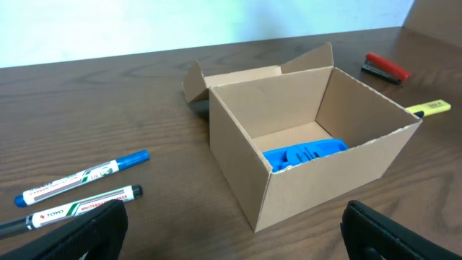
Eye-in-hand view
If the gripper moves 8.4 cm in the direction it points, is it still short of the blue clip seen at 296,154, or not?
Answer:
yes
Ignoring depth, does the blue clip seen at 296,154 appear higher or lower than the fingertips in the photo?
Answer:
higher
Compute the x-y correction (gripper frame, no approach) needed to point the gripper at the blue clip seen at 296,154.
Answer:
right: 79 mm and down: 82 mm
